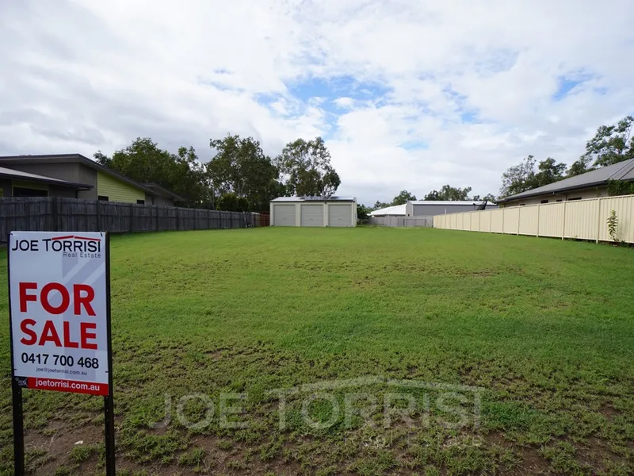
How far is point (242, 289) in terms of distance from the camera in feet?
20.3

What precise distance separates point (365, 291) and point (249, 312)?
2077 mm

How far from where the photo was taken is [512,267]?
767cm

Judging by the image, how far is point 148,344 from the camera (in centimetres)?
391

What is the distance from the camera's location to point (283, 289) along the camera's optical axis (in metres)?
6.12

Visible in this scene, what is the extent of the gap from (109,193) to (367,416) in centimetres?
2475

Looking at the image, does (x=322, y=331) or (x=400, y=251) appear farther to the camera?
(x=400, y=251)

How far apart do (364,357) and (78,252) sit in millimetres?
2686

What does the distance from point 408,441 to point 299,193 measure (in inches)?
2237

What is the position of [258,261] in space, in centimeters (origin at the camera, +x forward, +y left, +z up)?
(839, 138, -55)

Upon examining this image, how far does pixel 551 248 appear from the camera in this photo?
10828 millimetres

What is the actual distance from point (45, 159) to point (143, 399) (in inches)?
867

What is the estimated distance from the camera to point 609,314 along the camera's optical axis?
192 inches

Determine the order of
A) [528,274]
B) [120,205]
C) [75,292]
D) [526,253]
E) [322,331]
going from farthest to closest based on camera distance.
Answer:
[120,205]
[526,253]
[528,274]
[322,331]
[75,292]

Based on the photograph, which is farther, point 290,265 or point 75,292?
point 290,265

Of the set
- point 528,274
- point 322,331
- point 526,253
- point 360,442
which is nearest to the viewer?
point 360,442

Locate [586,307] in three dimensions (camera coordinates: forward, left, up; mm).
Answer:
(5176, -3927, -1012)

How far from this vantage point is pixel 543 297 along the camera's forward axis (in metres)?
5.69

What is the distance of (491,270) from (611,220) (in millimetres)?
7332

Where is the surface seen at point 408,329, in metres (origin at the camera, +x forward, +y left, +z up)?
(4.35, -1.12, -1.12)

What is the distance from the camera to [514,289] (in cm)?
614

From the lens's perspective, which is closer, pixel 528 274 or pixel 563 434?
pixel 563 434

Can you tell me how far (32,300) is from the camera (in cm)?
202
